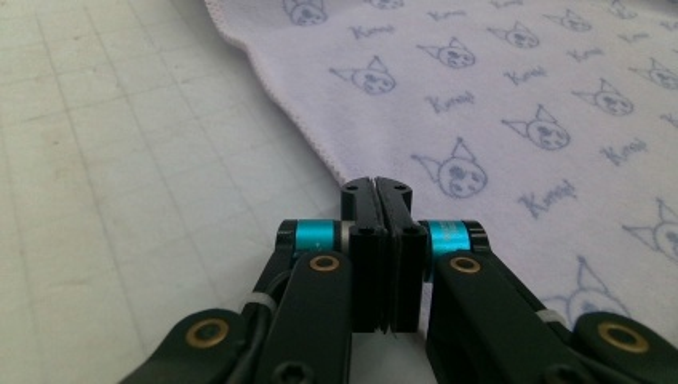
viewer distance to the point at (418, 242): 7.5 cm
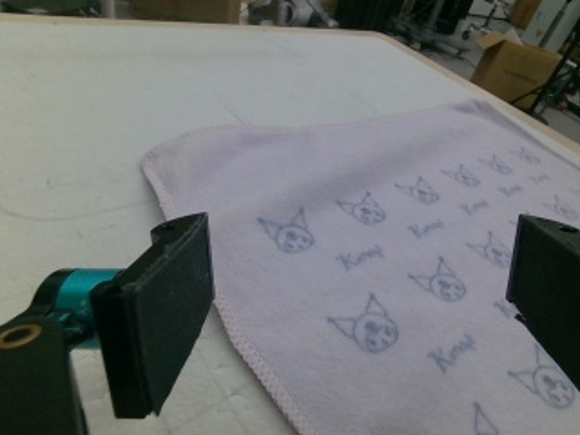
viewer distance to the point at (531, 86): 242.9 cm
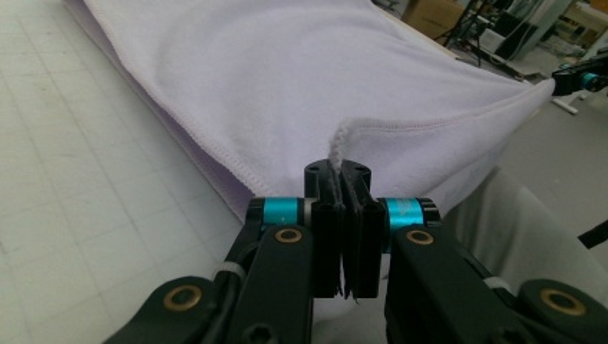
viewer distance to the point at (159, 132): 17.5 cm
